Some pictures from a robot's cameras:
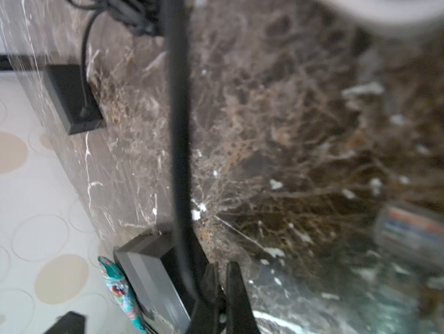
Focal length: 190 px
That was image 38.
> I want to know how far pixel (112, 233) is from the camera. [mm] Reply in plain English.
Approximately 343 mm.
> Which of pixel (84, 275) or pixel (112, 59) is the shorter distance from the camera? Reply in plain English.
Should be pixel (112, 59).
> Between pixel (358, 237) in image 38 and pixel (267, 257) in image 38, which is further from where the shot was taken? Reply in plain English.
Pixel (267, 257) in image 38 is the more distant one.
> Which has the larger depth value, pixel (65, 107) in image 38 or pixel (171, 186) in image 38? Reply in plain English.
I think pixel (65, 107) in image 38.
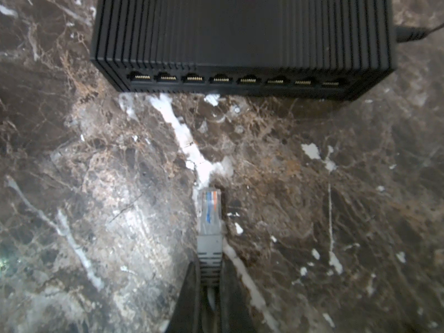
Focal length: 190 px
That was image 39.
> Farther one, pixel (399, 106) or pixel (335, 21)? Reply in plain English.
Farther: pixel (399, 106)
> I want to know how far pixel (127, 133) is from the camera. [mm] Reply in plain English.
I'd estimate 107 mm.
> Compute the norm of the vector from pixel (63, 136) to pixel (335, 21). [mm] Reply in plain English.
~155 mm
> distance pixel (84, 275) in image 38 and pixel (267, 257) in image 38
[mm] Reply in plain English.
About 608 mm apart.
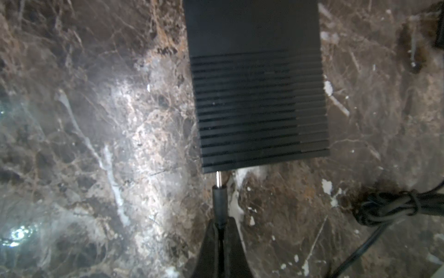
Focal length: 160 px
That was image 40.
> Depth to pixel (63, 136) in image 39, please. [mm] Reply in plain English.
106 mm, roughly.
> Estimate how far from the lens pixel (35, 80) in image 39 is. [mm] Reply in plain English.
Depth: 110 mm.
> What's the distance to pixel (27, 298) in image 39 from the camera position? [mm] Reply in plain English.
95 mm.
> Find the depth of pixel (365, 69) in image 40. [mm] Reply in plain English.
Maybe 109 mm.
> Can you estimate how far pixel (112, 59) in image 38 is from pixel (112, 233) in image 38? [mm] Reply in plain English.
Around 308 mm.
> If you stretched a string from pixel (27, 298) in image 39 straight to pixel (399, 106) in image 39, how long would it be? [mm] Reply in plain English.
The distance is about 230 mm.
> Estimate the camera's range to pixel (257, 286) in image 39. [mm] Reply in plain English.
About 99 mm.
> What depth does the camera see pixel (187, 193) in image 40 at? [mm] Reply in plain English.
That's 99 mm.
